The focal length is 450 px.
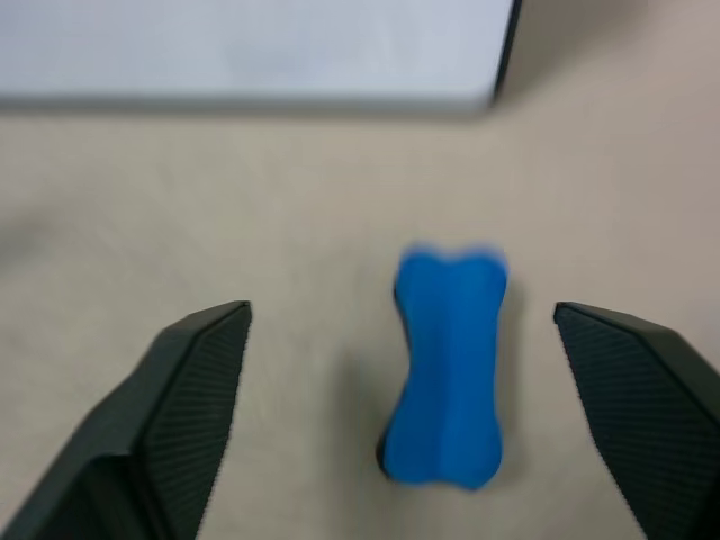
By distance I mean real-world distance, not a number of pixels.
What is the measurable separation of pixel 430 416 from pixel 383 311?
39 mm

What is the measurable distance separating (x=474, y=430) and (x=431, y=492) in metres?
0.021

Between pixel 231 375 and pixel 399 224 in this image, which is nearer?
pixel 231 375

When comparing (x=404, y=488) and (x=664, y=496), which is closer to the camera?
(x=664, y=496)

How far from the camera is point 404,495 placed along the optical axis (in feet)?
0.389

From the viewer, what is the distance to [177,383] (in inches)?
2.53

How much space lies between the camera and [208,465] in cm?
7.3

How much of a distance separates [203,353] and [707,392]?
76 millimetres

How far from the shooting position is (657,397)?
6.8cm

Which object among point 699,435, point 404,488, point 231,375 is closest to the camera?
point 699,435

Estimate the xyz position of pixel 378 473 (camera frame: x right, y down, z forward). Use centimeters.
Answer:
(0.7, 5.6, 12.2)

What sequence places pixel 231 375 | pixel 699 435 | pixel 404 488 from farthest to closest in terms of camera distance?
pixel 404 488 → pixel 231 375 → pixel 699 435

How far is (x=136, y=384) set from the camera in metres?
0.064

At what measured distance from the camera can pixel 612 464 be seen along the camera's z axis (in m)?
0.079

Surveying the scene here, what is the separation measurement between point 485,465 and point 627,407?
0.045 m

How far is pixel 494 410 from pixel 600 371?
40 mm

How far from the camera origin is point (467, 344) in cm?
12.5

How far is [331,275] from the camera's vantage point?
153mm

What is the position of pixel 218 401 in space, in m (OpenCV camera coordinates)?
(-0.024, 0.023, 0.079)

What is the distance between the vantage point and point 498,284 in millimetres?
131

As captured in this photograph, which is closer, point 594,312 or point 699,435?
point 699,435

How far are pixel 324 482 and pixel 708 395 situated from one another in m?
0.093

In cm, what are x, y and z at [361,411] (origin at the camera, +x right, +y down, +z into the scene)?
(0.2, 4.2, 13.2)
